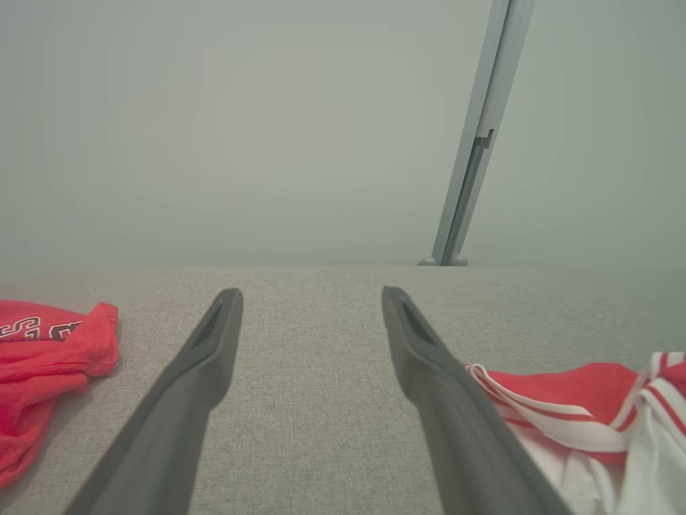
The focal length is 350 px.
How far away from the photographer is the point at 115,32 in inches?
19.01

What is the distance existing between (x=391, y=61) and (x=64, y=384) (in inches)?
23.80

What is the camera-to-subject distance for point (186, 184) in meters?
0.600

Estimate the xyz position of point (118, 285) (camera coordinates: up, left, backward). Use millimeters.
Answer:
(-29, 234, -349)

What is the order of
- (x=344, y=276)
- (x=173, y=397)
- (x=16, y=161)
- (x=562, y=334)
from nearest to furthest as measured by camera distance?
(x=173, y=397)
(x=562, y=334)
(x=344, y=276)
(x=16, y=161)

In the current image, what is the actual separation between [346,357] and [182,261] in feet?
1.646

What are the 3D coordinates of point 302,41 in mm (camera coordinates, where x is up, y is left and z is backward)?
(330, 62, -543)

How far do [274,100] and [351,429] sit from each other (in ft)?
1.713

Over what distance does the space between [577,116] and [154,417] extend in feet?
2.744

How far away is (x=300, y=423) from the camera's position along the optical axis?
0.213 metres

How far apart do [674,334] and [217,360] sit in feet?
1.457

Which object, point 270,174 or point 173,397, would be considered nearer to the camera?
point 173,397

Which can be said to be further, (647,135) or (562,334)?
(647,135)

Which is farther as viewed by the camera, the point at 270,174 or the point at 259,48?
the point at 270,174

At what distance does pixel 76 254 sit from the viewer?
0.611 metres

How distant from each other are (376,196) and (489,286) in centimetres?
32.9

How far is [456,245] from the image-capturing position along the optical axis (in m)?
0.782

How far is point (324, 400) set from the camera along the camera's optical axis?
0.230 meters

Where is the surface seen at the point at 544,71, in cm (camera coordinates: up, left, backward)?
(32.5, -35.2, -64.0)

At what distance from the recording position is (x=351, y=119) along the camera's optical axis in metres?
0.610

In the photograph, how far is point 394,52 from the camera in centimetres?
57.6

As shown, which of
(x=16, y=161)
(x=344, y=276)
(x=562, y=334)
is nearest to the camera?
(x=562, y=334)

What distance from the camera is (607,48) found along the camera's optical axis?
25.05 inches
